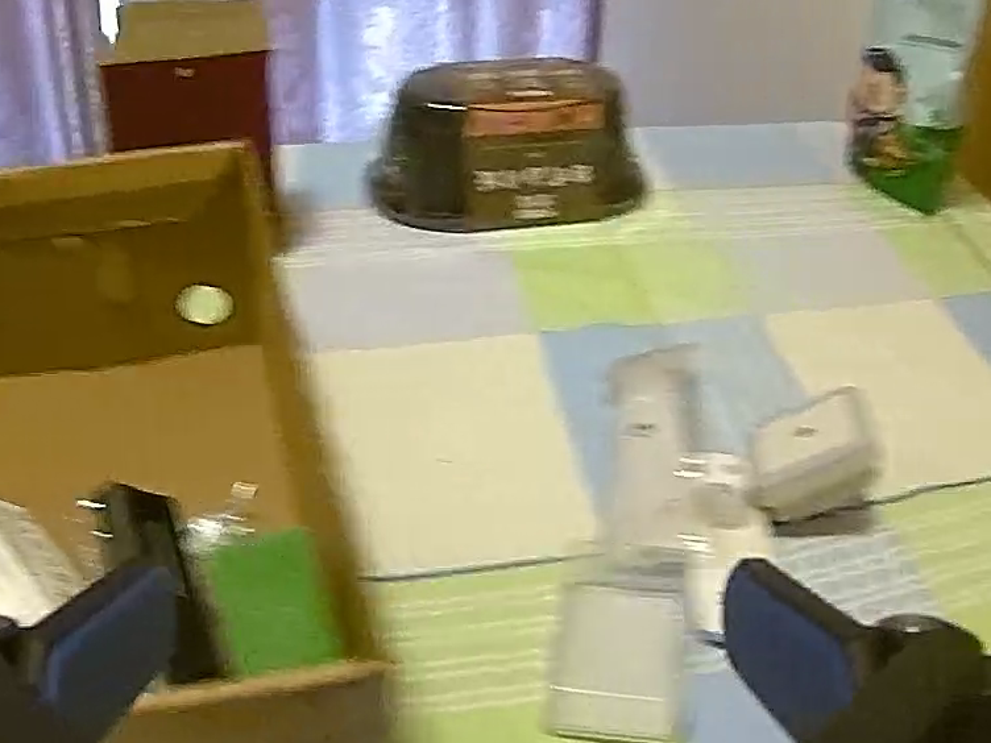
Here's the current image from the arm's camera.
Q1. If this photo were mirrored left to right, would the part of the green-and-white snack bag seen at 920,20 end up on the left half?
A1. yes

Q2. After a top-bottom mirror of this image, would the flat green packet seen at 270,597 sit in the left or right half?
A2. left

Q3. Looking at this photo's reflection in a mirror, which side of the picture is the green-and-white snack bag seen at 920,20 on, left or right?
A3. left

